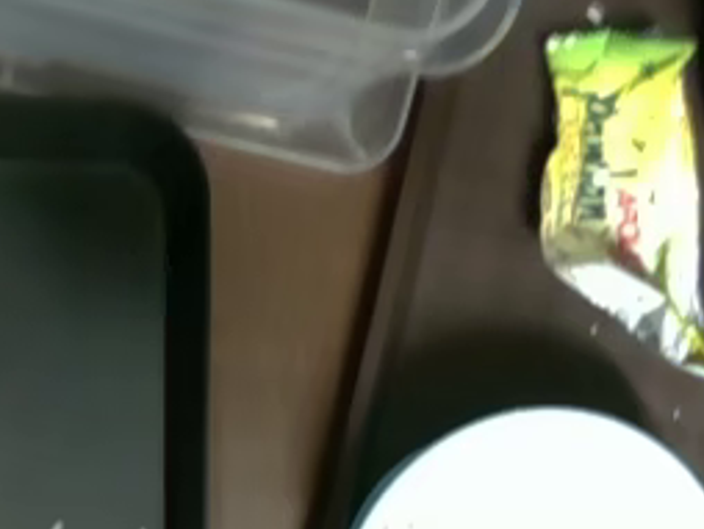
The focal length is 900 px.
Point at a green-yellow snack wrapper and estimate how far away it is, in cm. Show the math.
Position in the image: (622, 175)
Edge pixels: (593, 31), (663, 355)
Size in pixels = √((663 - 593)² + (355 - 31)²) = 331 px
True size ≈ 10.4 cm
Distance from the camera = focal length · true size / size in pixels = 900 · 10.4 / 331 = 28.3 cm
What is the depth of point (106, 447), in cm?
27.6
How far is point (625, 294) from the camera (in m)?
0.271
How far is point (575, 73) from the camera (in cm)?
28.3
